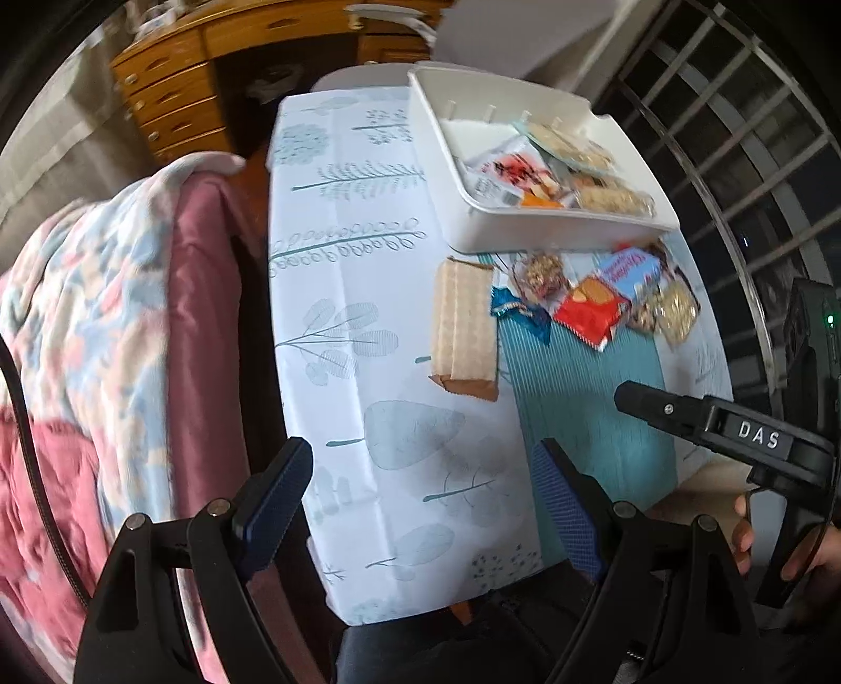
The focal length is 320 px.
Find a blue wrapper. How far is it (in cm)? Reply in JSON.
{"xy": [518, 311], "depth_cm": 29.3}
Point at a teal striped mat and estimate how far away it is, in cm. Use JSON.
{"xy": [594, 400], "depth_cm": 30.9}
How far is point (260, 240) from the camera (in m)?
0.67
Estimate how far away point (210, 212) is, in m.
0.46
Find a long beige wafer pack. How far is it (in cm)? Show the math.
Pixel: (465, 329)
Opposite edges: (432, 328), (497, 329)
Size in pixels = √((497 - 432)² + (329 - 328)²) = 65 px
Actual size ≈ 6.0 cm
Distance from the camera = focal length · actual size / size in pixels = 320 · 6.0 / 65 = 29.5 cm
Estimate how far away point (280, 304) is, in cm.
28.0
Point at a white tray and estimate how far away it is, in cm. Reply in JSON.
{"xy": [526, 227], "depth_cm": 26.9}
